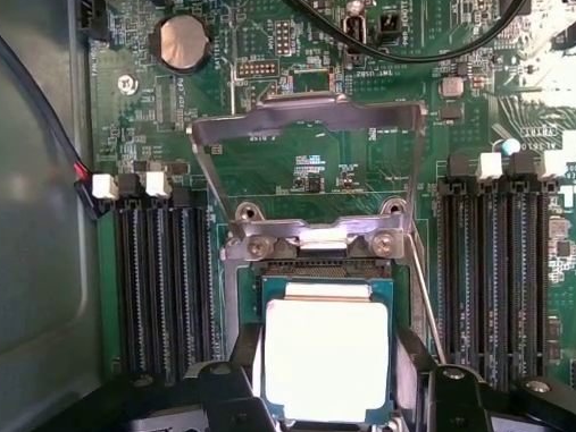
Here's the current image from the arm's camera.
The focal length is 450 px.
[request] Tell me the distance between the socket at x=314, y=240 and the point at x=301, y=315.
A. 98 mm
B. 169 mm
C. 57 mm
D. 33 mm
[reply] D
[request] Tell me the distance between the motherboard at x=566, y=75 and the point at x=71, y=321.
A. 205 mm
B. 64 mm
C. 115 mm
[reply] A
[request] Tell me the distance between the point at x=267, y=236 and the point at x=514, y=160.
A. 89 mm
B. 195 mm
C. 41 mm
[reply] A
